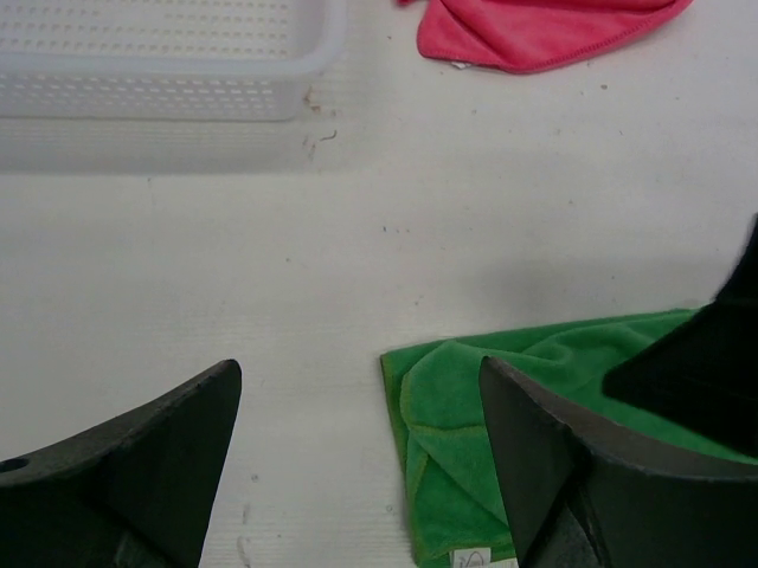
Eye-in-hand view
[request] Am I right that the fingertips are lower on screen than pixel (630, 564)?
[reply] no
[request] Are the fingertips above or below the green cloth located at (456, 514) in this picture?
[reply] above
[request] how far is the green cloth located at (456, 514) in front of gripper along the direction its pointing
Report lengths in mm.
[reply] 10mm
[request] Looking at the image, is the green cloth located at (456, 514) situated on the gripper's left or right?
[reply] right
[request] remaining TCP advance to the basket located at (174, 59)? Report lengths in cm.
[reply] 19.6cm
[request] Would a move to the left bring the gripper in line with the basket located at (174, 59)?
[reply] yes
